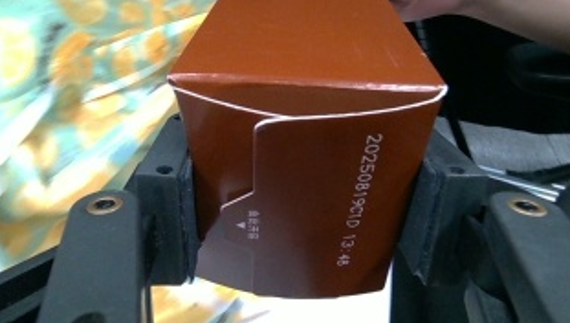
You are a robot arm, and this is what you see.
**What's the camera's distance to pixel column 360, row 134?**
From where the picture was taken, pixel column 360, row 134 is about 75 mm away.

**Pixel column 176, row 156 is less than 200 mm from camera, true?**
Yes.

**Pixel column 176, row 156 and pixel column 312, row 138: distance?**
Measured in 3D, the distance from pixel column 176, row 156 to pixel column 312, row 138 is 28 mm.

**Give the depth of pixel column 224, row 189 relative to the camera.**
Measured from the camera, pixel column 224, row 189 is 83 mm away.

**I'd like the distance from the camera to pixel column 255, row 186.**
The estimated depth of pixel column 255, row 186 from the camera is 82 mm.

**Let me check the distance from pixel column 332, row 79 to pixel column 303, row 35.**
A string stretched from pixel column 332, row 79 to pixel column 303, row 35 would measure 21 mm.

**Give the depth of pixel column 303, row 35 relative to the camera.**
Measured from the camera, pixel column 303, row 35 is 87 mm away.

